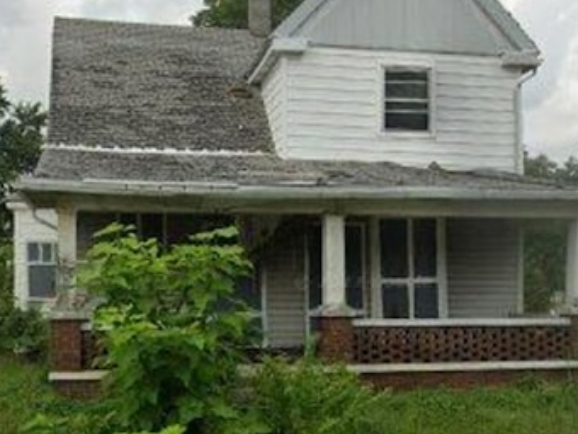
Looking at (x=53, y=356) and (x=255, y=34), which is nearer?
(x=53, y=356)

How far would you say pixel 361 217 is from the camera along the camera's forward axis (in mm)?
13183

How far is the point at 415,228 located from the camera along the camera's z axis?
14288 millimetres

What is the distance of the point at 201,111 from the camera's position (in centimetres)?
1568

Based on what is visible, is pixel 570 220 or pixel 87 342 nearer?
pixel 87 342

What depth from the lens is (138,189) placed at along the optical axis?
1113 centimetres

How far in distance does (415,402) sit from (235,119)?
278 inches

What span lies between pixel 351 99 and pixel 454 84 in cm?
182

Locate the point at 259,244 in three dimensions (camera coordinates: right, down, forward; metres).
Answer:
(-0.46, 0.42, 13.71)

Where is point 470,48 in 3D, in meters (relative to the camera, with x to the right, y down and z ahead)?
(3.03, -2.81, 15.21)

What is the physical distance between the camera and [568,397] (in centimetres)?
1059

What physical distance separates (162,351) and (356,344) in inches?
199

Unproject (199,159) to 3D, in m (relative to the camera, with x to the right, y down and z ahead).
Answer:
(-1.40, -0.90, 13.91)

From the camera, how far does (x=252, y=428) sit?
6.74m

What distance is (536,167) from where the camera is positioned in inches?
2186

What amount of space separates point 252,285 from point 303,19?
14.3 feet

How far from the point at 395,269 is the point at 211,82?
535 cm

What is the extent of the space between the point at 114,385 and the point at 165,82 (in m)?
10.5

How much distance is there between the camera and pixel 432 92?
49.1ft

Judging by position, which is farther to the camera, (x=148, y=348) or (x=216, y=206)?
(x=216, y=206)

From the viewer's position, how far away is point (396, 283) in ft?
46.3

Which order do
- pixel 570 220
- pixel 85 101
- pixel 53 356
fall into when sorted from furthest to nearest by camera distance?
pixel 85 101
pixel 570 220
pixel 53 356

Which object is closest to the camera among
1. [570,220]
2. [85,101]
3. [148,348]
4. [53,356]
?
[148,348]
